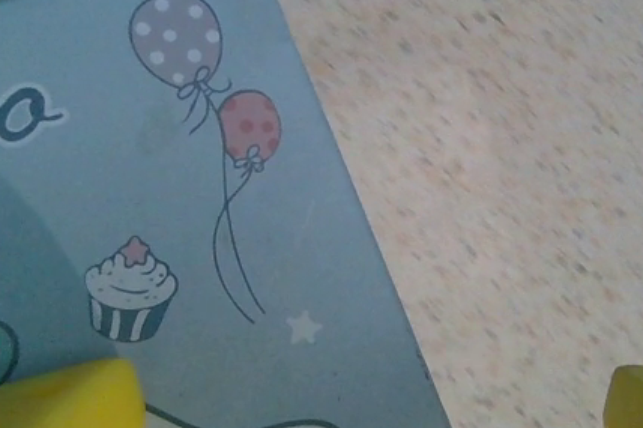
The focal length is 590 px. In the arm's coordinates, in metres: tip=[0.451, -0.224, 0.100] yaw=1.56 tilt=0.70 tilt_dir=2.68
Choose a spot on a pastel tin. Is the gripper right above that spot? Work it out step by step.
Pastel tin: pixel (107, 197)
Where the gripper would land: (348, 381)
Offset right in the image: about -0.041 m
Offset up in the image: about 0.032 m
Image right, in the arm's axes = (cos(yaw), sin(yaw)) = (cos(1.56), sin(1.56)) = (0.011, 1.000)
Image up, in the arm's axes = (-sin(yaw), cos(yaw)) = (-1.000, 0.011)
Move = offset right * image right + offset up * image up = -0.041 * (0.011, 1.000) + 0.032 * (-1.000, 0.011) = (-0.032, -0.041) m
New position = tip + move = (0.451, -0.224) + (-0.032, -0.041) = (0.419, -0.265) m
Length of the move = sqrt((-0.032)^2 + (-0.041)^2) = 0.052 m
Lined up (within 0.02 m)? 0.052 >= 0.02, so no
